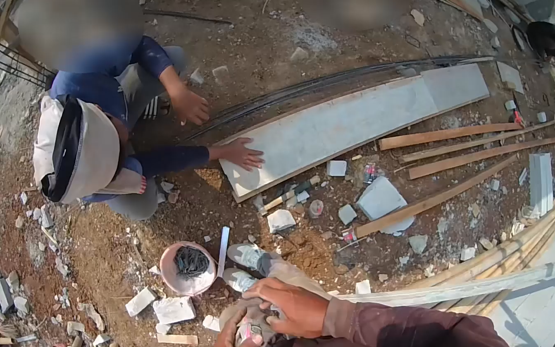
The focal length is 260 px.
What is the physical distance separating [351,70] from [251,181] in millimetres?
836

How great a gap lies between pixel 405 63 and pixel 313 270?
138.7cm

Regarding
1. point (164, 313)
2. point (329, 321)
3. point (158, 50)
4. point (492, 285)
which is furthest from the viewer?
point (164, 313)

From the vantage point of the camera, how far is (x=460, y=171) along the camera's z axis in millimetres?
1405

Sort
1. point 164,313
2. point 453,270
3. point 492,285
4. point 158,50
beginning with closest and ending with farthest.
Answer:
point 158,50
point 492,285
point 164,313
point 453,270

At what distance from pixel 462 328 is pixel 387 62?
1518mm

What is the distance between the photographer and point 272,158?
3.685 feet

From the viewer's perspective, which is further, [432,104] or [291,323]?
[432,104]

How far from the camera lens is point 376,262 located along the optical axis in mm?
1272

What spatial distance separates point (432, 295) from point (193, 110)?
48.08 inches

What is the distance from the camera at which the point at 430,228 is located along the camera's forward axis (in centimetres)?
132.5

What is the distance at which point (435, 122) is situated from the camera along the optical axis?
1.401 m

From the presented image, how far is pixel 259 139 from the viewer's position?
44.13 inches

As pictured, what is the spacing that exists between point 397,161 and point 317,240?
64.3 centimetres

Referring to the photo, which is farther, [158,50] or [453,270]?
[453,270]

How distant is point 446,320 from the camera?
0.831 ft

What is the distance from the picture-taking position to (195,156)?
3.801 feet

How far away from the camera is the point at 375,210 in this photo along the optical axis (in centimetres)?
123.2

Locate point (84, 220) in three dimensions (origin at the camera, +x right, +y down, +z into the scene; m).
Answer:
(-1.068, 0.207, 1.086)

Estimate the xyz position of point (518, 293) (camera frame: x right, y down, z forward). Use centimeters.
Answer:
(183.2, 81.3, 109.6)

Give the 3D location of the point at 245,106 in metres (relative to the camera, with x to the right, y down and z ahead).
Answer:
(-0.156, -0.327, 1.196)

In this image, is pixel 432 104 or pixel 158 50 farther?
pixel 432 104

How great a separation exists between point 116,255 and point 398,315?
1.321 metres
